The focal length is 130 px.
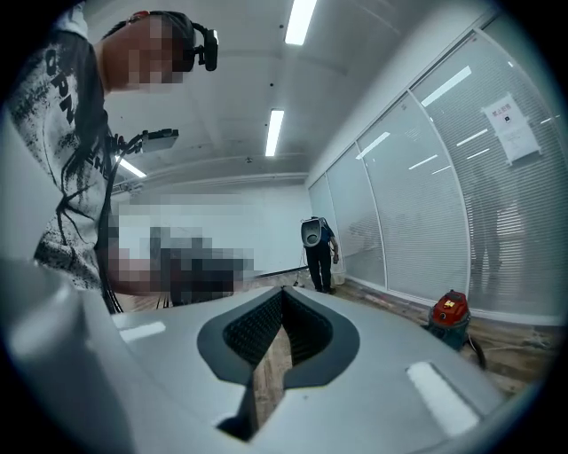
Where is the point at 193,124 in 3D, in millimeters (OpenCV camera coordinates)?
(-1913, -2102, 2099)

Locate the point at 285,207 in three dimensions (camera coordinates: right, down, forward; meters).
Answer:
(0.058, -0.461, 3.682)

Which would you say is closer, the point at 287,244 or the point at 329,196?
the point at 329,196

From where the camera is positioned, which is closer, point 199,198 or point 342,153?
point 342,153

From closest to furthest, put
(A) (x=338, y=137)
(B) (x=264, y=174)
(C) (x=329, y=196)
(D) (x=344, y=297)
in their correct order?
(D) (x=344, y=297), (A) (x=338, y=137), (C) (x=329, y=196), (B) (x=264, y=174)

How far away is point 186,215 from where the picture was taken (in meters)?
3.27

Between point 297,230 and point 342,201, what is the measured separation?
160.5 centimetres

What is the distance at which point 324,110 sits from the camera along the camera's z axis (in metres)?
2.15

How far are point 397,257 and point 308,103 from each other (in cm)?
297.4

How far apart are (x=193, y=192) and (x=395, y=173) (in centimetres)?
445.5

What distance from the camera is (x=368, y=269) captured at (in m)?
1.89

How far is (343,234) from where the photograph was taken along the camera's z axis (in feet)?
8.09

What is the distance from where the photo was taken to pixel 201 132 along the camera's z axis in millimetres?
2381

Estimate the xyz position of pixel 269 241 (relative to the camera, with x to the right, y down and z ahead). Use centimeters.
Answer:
(-37.2, 48.7, 351.0)

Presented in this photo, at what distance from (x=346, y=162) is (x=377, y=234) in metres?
1.29

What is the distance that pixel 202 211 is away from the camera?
335.1cm

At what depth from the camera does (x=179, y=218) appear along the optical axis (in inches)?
127.03

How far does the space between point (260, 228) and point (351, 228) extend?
2239 millimetres

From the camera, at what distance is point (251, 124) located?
2495mm

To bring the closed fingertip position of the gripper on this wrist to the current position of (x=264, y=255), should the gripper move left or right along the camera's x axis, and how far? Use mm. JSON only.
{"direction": "left", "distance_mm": 480}

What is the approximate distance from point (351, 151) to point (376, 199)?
901 millimetres

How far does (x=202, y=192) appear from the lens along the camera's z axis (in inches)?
133.80

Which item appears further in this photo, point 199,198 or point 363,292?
point 199,198

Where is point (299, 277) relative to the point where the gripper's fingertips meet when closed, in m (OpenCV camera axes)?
(0.392, 1.238, 2.880)

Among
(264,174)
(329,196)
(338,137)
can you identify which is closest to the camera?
(338,137)

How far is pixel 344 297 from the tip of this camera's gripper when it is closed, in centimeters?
214.8

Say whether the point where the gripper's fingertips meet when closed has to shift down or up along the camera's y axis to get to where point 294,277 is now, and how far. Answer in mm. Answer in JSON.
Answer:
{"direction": "down", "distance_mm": 1259}
